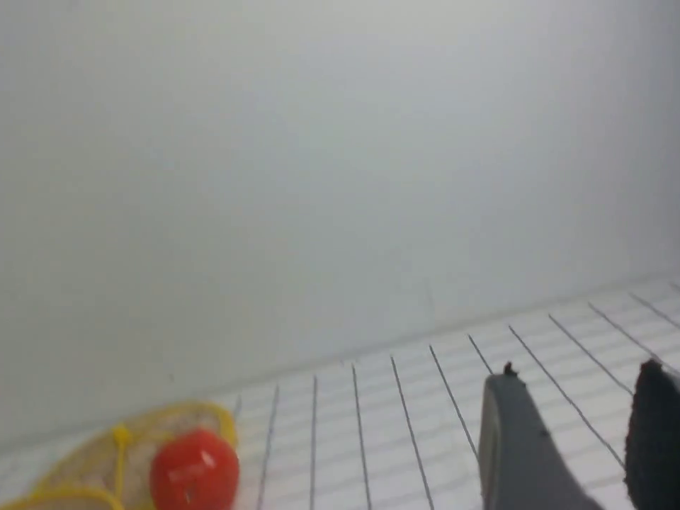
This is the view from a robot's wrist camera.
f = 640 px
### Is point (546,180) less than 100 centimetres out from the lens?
yes

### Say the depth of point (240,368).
79.3 centimetres

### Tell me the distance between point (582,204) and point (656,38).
18.9 centimetres

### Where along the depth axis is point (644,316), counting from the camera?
68.3 centimetres

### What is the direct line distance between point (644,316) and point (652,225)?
13.3 centimetres

